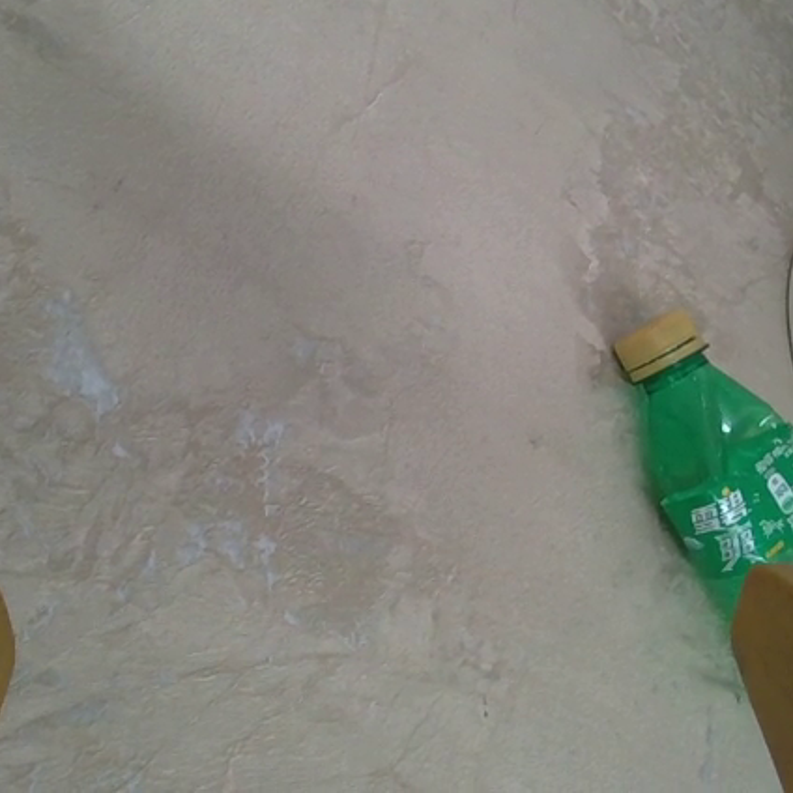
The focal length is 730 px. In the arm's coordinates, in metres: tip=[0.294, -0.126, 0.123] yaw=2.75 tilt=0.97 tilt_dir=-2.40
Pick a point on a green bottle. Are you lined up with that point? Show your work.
Green bottle: at (747, 498)
Where the gripper would land, going straight down: (134, 618)
Gap right in the picture ~ 0.196 m
Gap up in the picture ~ 0.042 m
Picture right, in the arm's axes = (cos(yaw), sin(yaw)) = (cos(2.75), sin(2.75)) = (-0.924, 0.382)
Picture up, in the arm's axes = (-sin(yaw), cos(yaw)) = (-0.382, -0.924)
Move = gap right * picture right + gap up * picture up = 0.196 * (-0.924, 0.382) + 0.042 * (-0.382, -0.924) = (-0.197, 0.036) m
New position = tip + move = (0.294, -0.126) + (-0.197, 0.036) = (0.097, -0.090) m
Distance to move = sqrt((-0.197)**2 + 0.036**2) = 0.200 m
Lined up (within 0.02 m)? 0.200 >= 0.02, so no
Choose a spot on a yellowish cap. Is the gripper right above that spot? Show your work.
Yellowish cap: at (663, 343)
Where the gripper would land, going straight down: (134, 618)
Gap right in the picture ~ 0.178 m
Gap up in the picture ~ 0.101 m
Picture right, in the arm's axes = (cos(yaw), sin(yaw)) = (cos(2.75), sin(2.75)) = (-0.924, 0.382)
Picture up, in the arm's axes = (-sin(yaw), cos(yaw)) = (-0.382, -0.924)
Move = gap right * picture right + gap up * picture up = 0.178 * (-0.924, 0.382) + 0.101 * (-0.382, -0.924) = (-0.203, -0.025) m
New position = tip + move = (0.294, -0.126) + (-0.203, -0.025) = (0.091, -0.151) m
Distance to move = sqrt((-0.203)**2 + (-0.025)**2) = 0.205 m
Lined up (within 0.02 m)? 0.205 >= 0.02, so no
